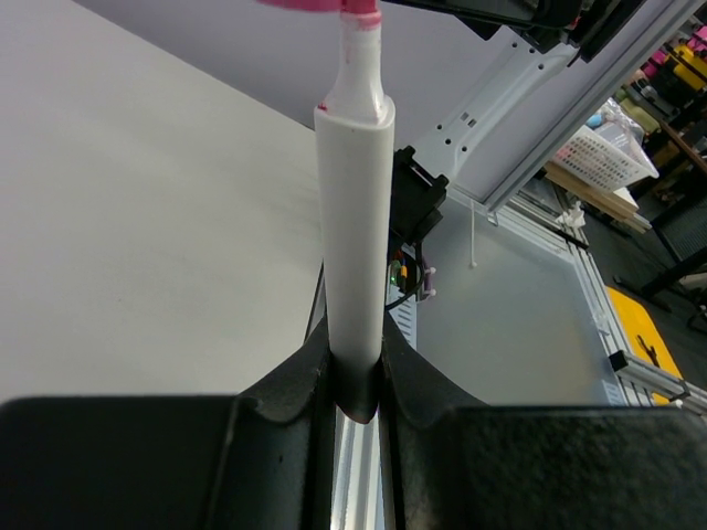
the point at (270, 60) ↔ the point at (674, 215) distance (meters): 4.52
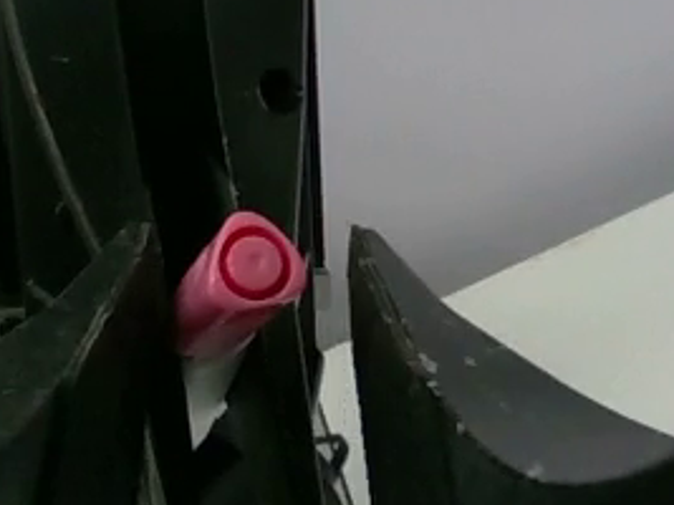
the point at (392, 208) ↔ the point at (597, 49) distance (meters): 0.20
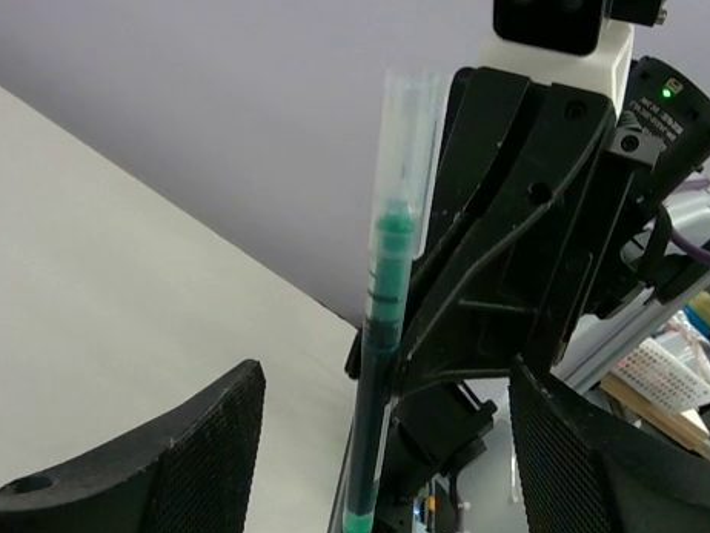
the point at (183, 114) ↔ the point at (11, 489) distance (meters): 0.79
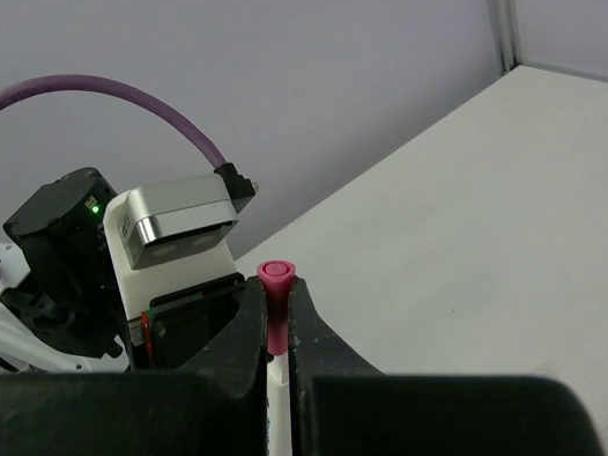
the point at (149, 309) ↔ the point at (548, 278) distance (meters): 0.45
